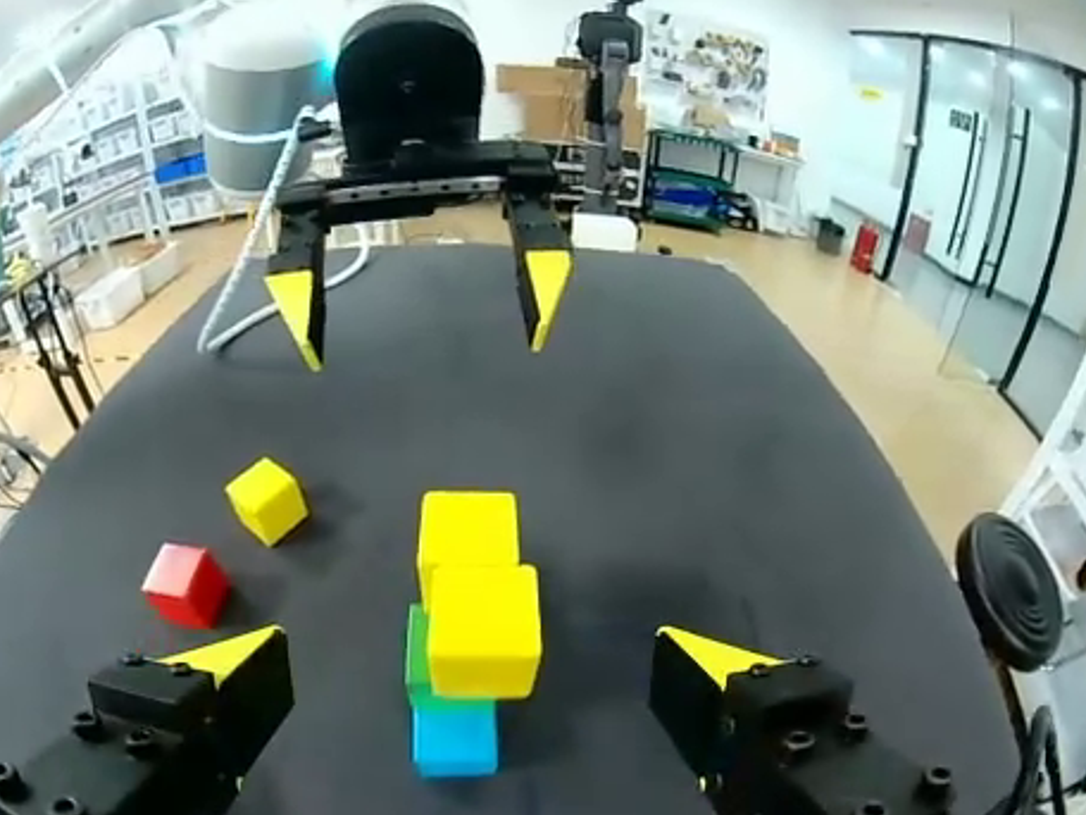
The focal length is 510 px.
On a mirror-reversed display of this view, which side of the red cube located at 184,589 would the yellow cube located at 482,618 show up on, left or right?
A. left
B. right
A
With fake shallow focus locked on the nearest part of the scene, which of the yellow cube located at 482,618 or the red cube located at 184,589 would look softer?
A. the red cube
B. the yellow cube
A
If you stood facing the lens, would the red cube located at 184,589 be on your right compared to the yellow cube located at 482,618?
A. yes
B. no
A
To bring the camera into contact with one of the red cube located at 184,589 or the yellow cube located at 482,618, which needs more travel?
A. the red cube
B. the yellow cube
A
